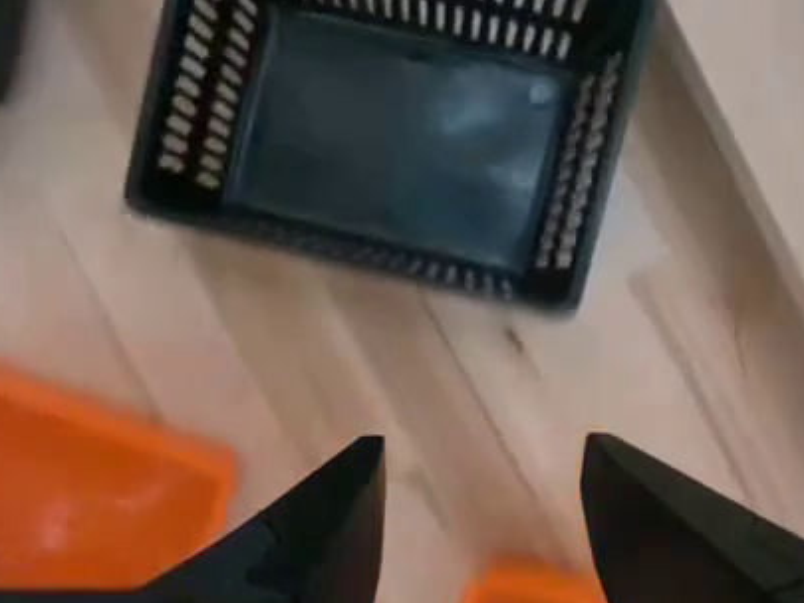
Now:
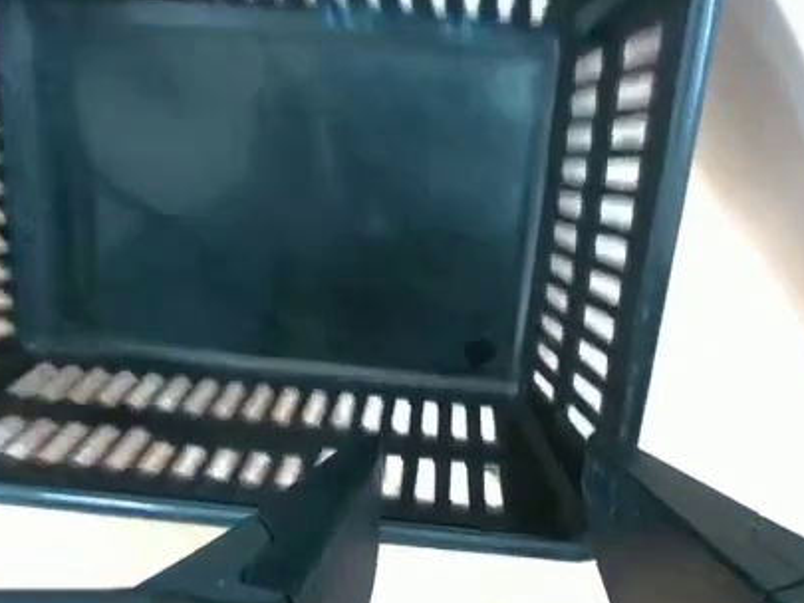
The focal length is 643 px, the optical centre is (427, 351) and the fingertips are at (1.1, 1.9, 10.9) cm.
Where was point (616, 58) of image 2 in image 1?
[598, 85]
